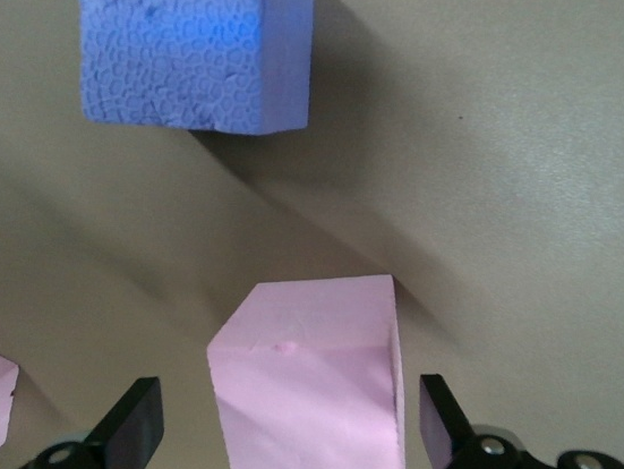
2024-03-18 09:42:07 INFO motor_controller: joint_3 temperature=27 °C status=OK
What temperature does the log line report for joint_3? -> The log line reports 27 °C for joint_3.
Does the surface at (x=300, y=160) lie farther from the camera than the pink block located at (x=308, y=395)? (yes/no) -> Yes.
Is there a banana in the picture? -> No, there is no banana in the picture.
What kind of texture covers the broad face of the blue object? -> It has a bumpy, pebbled texture of small rounded cells.
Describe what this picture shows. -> A blue block and a pink block rest on a plain beige surface, with part of another pink object at the left edge and two black gripper fingers at the bottom.
